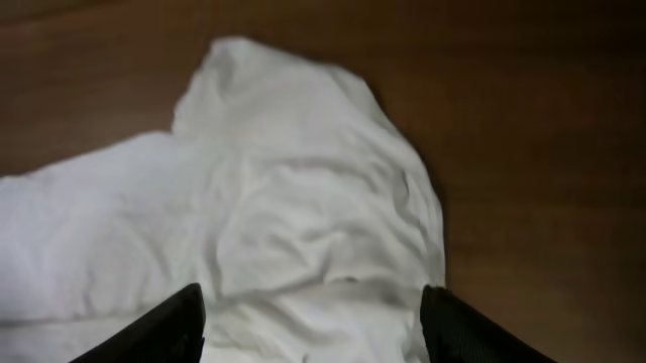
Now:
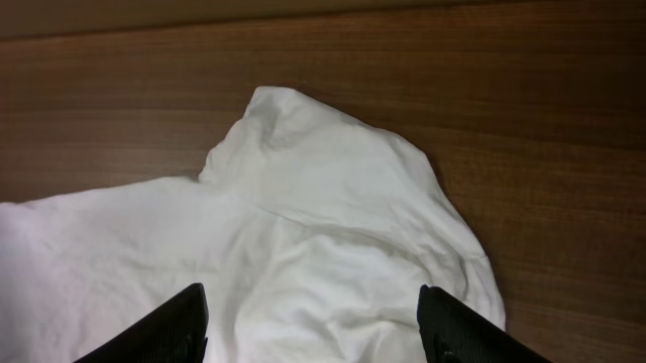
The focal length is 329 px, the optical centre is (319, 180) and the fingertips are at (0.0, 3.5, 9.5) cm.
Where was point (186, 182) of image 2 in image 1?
[160, 135]
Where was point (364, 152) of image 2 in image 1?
[312, 88]
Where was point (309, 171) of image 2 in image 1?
[266, 111]
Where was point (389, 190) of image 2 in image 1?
[337, 119]
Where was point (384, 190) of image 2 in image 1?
[332, 119]
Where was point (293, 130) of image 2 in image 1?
[249, 76]
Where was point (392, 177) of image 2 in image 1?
[338, 108]
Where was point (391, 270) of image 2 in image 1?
[342, 188]
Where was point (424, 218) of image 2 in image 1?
[369, 140]
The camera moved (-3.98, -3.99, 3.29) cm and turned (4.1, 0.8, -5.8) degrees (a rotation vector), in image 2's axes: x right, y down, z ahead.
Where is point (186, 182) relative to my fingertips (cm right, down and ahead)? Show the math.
In image 1: (160, 135)
Lens distortion: small
With the camera's turn undone = (160, 135) rotated by (-4.1, -0.8, 5.8) degrees = (160, 143)
Disparity in y = 143 − 182 = -39 px
Pixels from centre = 143 − 180 = -37 px
Depth = (focal length × move down − pixels from centre × move ahead) / disparity = (329 × (-3.99) − (-37) × 3.29) / (-39) = (-1312.71 − (-121.73)) / (-39) = -1190.98 / (-39) = 30.5 cm
Right of the camera ≈ -12.5 cm
Down from the camera ≈ 0.1 cm
Offset = (right, down, depth) − fingertips = (-12.5, 0.1, 30.5) − (0.0, 3.5, 9.5) = (-12.5, -3.4, 21.0) cm
Between the fingers? no
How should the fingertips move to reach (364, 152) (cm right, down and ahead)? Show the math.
In image 1: (312, 88)
Lens distortion: small
With the camera's turn undone = (312, 88) rotated by (-4.1, -0.8, 5.8) degrees = (316, 112)
Disparity in x = 316 − 364 = -48 px
Pixels from centre = 316 − 319 = -3 px
Depth = (focal length × move right − pixels from centre × move ahead) / disparity = (329 × (-3.98) − (-3) × 3.29) / (-48) = (-1309.42 − (-9.87)) / (-48) = -1299.55 / (-48) = 27.1 cm
Right of the camera = (x − centre x) × depth / focal length = (364 − 319) × 27.1 / 329 = 3.7 cm
Down from the camera = (y − centre y) × depth / focal length = (152 − 180) × 27.1 / 329 = -2.3 cm
Offset = (right, down, depth) − fingertips = (3.7, -2.3, 27.1) − (0.0, 3.5, 9.5) = (3.7, -5.8, 17.6) cm
Between the fingers? no
